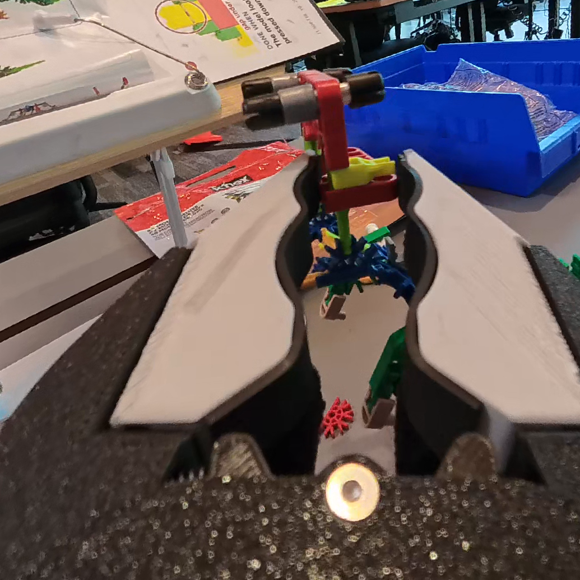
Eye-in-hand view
ok so the point at (x=5, y=249) and the point at (x=188, y=404), which one is further away from the camera in this shot
The point at (x=5, y=249)
ok so the point at (x=530, y=384) and the point at (x=29, y=87), which one is further away from the camera in this shot
The point at (x=29, y=87)
ok so the point at (x=426, y=142) and the point at (x=348, y=178), which one is further away from the camera in this shot
The point at (x=426, y=142)
Camera distance of the point at (x=204, y=223)? (in inches) Round it. Spell it out.
Twenty inches
